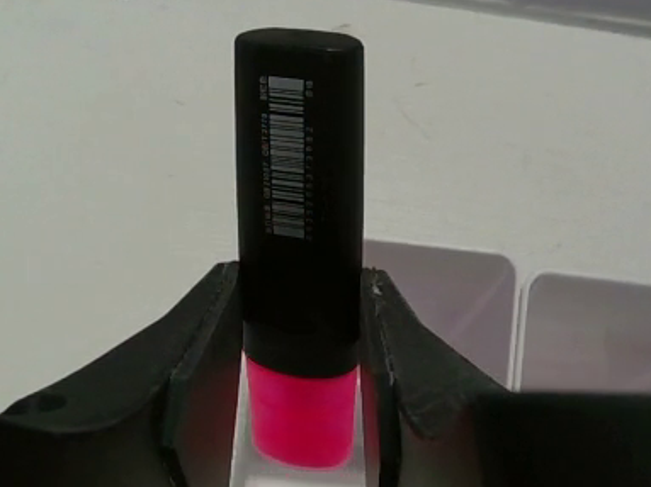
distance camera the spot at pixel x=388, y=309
0.114 m
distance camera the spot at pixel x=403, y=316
0.112 m
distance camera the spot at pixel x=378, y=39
0.480 m
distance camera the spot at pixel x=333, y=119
0.118 m
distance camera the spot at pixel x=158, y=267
0.384 m
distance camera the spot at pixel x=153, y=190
0.407 m
